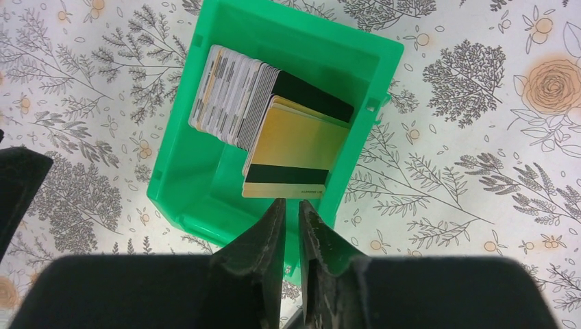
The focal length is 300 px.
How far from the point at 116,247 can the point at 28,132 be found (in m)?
0.151

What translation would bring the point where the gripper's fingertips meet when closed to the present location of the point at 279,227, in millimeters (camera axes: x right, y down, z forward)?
(-4, 3, -43)

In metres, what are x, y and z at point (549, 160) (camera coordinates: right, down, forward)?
(0.191, -0.006, 0.218)

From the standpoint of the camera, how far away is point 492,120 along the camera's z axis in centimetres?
22.3

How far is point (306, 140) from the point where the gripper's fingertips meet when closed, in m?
0.063

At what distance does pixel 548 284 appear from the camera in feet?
0.103

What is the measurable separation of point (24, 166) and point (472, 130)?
26.5 centimetres

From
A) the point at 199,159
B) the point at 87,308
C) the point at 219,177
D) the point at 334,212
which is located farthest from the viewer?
the point at 219,177

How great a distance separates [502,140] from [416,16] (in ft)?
0.375

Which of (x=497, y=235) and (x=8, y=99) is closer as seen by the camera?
(x=497, y=235)

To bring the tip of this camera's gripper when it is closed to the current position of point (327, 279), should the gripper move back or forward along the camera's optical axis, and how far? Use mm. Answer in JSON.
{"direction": "back", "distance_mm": 84}

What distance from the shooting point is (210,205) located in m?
0.259

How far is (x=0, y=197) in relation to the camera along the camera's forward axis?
0.101 metres

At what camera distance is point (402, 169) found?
0.239m

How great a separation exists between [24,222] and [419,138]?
1.356 feet

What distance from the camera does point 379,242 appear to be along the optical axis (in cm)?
25.0

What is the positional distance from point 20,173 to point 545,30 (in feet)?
1.026

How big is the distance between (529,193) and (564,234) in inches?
1.59

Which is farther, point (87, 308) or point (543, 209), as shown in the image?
point (543, 209)

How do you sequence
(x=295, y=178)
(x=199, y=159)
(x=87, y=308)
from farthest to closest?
(x=199, y=159)
(x=295, y=178)
(x=87, y=308)

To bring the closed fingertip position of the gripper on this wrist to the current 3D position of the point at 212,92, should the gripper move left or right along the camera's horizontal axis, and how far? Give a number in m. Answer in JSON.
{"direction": "left", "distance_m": 0.050}

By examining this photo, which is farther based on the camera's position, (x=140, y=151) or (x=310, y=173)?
(x=140, y=151)

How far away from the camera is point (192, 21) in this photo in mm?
258

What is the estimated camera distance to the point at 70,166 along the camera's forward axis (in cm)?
30.1

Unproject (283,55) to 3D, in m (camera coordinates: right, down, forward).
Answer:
(-0.007, -0.088, 0.232)

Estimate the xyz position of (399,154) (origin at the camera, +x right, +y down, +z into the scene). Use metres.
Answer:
(0.086, -0.011, 0.238)

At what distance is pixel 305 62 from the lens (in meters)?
0.229
